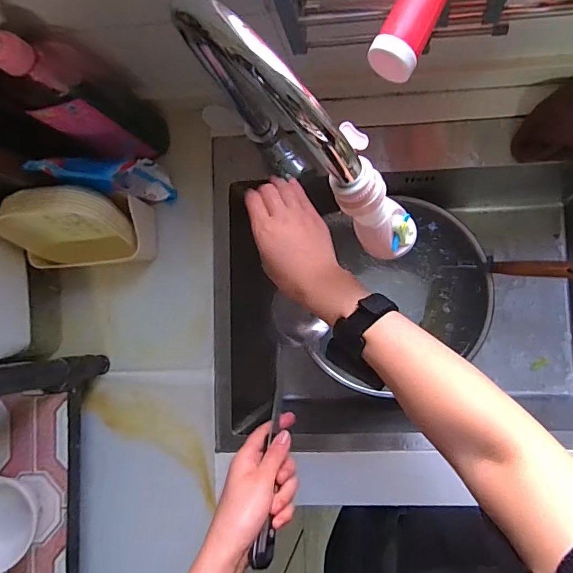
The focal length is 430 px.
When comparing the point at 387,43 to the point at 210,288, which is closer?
the point at 387,43

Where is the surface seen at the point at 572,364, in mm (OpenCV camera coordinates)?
(508, 138, 687)

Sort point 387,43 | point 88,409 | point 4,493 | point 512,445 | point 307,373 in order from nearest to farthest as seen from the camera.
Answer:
1. point 512,445
2. point 387,43
3. point 4,493
4. point 88,409
5. point 307,373

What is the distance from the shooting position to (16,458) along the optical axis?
0.607m

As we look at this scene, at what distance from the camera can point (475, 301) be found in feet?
2.086

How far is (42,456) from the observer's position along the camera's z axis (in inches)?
23.38

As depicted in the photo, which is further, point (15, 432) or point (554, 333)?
point (554, 333)

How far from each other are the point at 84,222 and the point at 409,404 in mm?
496

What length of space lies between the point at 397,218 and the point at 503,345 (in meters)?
0.510

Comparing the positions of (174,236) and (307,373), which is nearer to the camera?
(174,236)

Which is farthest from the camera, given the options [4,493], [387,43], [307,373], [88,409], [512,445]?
[307,373]

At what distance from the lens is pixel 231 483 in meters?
0.405

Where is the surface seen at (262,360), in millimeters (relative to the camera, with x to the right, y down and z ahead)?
(-29, 110, 650)

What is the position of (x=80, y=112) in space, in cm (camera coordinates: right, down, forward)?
(-22.9, -19.9, 53.6)

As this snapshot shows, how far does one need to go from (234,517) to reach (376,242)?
0.877 ft

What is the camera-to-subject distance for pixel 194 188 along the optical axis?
661mm

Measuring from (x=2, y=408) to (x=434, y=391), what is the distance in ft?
1.803

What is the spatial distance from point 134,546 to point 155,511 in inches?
2.04

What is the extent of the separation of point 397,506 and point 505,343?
0.369 m

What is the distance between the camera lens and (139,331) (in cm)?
66.1

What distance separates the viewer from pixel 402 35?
0.300 meters

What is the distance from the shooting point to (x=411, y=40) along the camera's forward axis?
0.299 meters

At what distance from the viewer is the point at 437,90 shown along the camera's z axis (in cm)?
56.8
